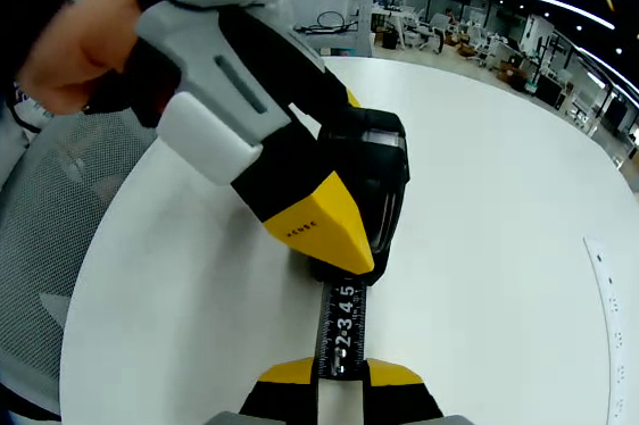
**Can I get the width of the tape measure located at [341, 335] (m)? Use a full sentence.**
The real-world width of the tape measure located at [341, 335] is close to 0.022 m.

